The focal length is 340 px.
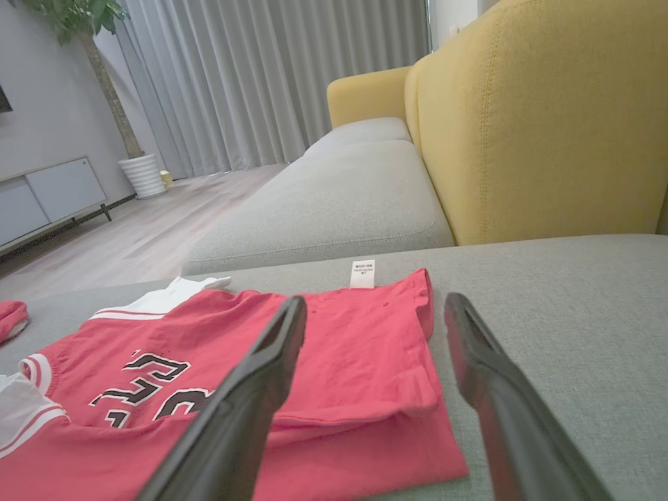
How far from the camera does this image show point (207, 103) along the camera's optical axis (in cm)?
383.5

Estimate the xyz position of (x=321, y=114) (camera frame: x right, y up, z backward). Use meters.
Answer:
(-0.125, 1.414, -3.729)

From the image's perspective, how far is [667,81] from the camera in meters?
0.412

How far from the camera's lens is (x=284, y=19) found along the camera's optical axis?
3.433 m

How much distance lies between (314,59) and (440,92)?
3.187 meters

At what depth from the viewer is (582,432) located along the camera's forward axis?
0.590 ft

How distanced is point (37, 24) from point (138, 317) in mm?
3657

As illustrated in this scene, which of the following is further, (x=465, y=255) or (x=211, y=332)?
(x=465, y=255)

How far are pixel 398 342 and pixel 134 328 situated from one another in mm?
296

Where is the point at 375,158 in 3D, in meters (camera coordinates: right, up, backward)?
(0.136, 0.296, -1.133)

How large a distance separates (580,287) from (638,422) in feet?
0.513

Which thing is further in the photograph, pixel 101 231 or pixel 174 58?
pixel 174 58

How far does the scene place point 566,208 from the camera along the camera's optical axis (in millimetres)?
495

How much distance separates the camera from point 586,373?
215mm

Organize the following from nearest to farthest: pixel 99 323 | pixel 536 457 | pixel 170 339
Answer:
1. pixel 536 457
2. pixel 170 339
3. pixel 99 323

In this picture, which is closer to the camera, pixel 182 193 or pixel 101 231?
pixel 101 231

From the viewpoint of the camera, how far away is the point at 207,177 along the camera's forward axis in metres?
4.005

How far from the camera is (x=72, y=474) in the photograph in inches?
9.29

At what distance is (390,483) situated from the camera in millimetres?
176

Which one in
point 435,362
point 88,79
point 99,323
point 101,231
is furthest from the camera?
point 88,79

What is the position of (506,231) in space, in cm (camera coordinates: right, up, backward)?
(28.0, 3.2, -53.4)

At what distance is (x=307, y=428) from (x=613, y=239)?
0.447 metres

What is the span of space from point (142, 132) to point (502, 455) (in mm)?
4432
